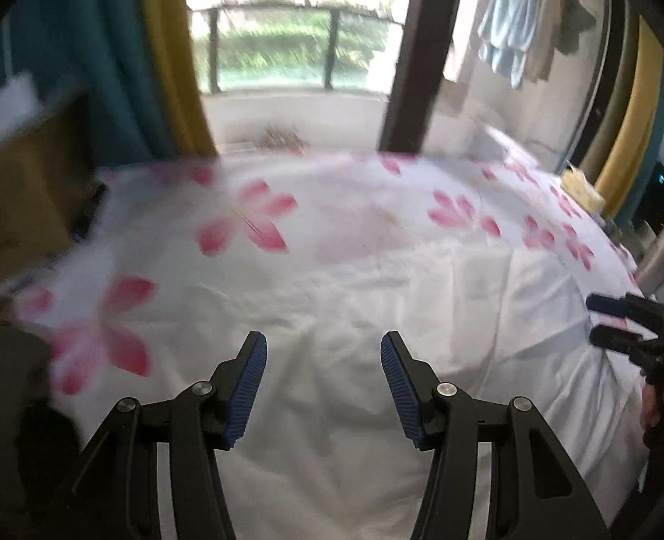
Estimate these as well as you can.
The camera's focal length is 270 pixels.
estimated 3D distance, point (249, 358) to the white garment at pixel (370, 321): 10.3 cm
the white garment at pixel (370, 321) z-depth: 18.2 cm
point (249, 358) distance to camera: 9.7 cm
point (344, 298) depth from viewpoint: 19.2 cm
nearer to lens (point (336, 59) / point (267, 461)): Point (267, 461)
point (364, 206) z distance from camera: 27.1 cm
